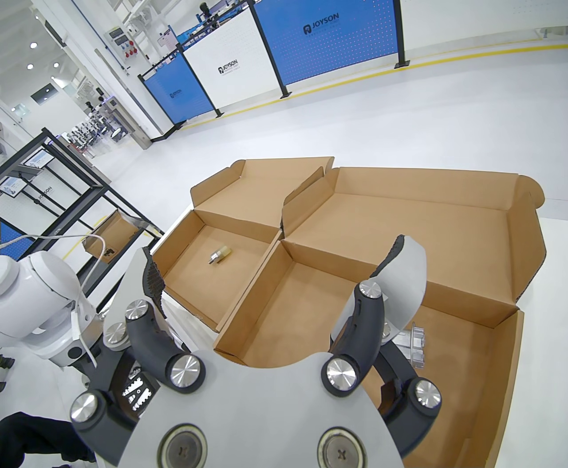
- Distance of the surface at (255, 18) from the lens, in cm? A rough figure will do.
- 248 centimeters or so.
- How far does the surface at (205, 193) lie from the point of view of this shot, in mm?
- About 630 millimeters from the camera.
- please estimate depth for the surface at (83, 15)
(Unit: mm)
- About 2398 millimeters from the camera.
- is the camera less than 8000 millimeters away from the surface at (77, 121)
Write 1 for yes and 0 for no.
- 1
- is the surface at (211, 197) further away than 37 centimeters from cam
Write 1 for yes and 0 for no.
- 1
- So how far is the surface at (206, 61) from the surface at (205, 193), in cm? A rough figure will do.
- It comes to 338 centimeters.
